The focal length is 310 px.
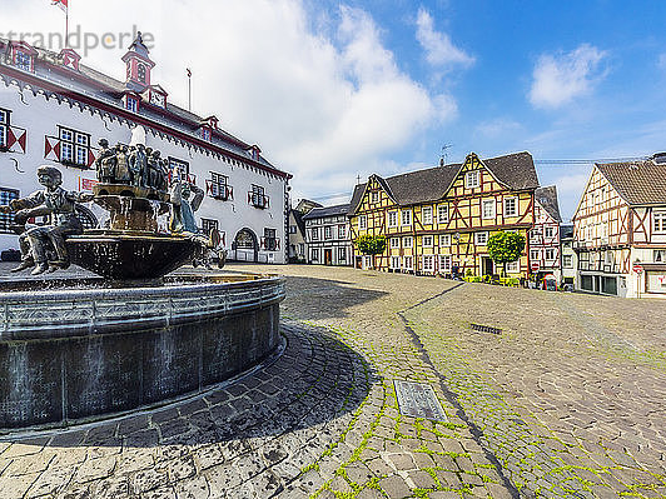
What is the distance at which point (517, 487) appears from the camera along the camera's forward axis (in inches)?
93.6

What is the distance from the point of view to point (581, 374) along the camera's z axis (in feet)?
16.5

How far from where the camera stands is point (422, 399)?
382 cm

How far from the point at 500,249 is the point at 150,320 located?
25.4 metres

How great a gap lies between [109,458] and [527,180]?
1164 inches

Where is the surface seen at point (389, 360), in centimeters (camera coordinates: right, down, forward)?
(97, 187, 522)

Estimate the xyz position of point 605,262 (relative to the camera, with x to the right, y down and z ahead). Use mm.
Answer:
(25634, 1172, 28101)

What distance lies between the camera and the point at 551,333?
25.7 ft

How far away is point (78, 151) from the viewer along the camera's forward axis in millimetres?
18696

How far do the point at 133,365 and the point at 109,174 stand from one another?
3.61 metres

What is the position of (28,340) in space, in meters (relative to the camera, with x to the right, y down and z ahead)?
(-2.42, 0.73, 2.62)

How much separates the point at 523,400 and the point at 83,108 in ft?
81.0

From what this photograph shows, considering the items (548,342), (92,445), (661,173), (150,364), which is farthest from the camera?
(661,173)

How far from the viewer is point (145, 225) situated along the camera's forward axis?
18.3ft

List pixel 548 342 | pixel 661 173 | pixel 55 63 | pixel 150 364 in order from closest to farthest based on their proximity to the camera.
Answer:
pixel 150 364 → pixel 548 342 → pixel 55 63 → pixel 661 173

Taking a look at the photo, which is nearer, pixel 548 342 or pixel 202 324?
pixel 202 324

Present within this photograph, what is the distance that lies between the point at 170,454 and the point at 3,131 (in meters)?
21.6

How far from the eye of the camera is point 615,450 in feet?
9.82

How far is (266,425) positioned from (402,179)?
113 feet

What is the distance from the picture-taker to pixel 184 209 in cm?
587

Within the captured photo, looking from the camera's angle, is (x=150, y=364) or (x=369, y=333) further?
(x=369, y=333)

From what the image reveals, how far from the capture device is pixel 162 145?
22.5 m

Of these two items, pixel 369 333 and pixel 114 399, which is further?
pixel 369 333
